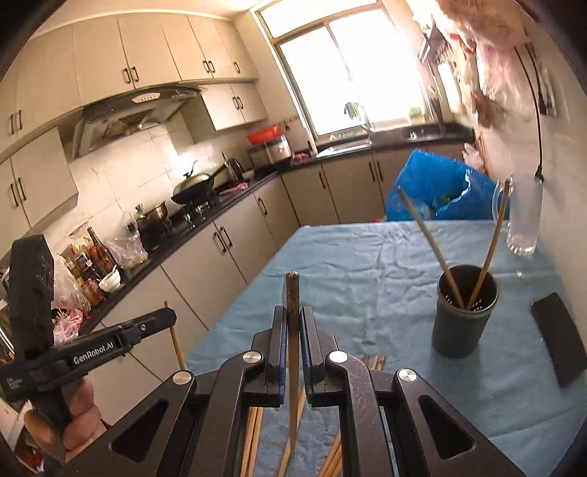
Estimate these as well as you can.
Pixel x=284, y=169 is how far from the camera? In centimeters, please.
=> roughly 165 centimeters
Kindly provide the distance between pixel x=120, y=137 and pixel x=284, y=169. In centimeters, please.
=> roughly 128 centimeters
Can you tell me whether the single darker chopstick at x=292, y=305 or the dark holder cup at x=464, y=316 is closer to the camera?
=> the single darker chopstick
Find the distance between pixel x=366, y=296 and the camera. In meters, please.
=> roughly 0.38 meters
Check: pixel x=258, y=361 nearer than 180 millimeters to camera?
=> yep
